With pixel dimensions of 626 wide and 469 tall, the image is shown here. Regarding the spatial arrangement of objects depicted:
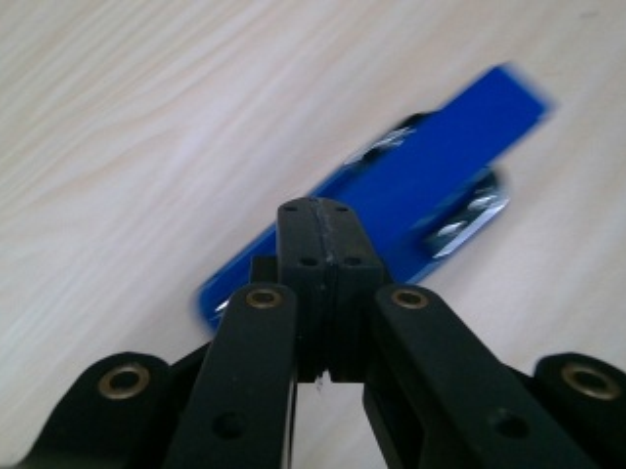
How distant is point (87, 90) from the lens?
0.192 m

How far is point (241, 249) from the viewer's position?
0.577 ft

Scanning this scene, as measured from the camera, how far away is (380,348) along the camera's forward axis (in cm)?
7.6

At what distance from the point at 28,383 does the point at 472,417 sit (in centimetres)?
16.7

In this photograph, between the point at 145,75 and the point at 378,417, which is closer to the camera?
the point at 378,417

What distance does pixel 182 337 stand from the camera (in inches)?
6.45

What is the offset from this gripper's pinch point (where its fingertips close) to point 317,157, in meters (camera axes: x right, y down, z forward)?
(0.000, -0.037, 0.080)

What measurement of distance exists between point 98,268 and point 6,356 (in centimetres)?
4.7

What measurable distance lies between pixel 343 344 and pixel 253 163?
123mm

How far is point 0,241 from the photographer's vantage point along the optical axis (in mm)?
168

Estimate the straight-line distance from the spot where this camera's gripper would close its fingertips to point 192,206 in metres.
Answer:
0.088

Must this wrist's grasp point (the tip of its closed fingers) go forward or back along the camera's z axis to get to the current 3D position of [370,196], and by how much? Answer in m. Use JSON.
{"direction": "forward", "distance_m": 0.040}

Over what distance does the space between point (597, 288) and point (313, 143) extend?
135 mm

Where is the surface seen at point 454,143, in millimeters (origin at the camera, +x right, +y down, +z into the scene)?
(52, -33, 159)

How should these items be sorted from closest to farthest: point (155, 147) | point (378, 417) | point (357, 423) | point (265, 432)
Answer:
point (265, 432)
point (378, 417)
point (357, 423)
point (155, 147)

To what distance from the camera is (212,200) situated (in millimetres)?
182

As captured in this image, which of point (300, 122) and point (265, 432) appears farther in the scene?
point (300, 122)

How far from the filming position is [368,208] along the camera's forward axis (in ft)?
0.491

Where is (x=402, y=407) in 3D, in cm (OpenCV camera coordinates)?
(1.5, 2.9, 7.2)

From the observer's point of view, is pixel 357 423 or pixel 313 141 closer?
pixel 357 423

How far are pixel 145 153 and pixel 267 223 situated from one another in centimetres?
6.4

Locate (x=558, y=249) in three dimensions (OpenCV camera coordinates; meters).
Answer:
(0.105, 0.006, 0.188)

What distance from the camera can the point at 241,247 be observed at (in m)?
0.176

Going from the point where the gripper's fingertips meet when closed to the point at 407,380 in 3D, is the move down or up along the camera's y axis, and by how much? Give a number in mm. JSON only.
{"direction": "down", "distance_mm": 19}

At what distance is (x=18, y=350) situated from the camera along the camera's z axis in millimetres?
157

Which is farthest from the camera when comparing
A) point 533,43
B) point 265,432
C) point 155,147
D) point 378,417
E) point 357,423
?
point 533,43

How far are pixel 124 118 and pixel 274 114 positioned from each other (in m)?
0.069
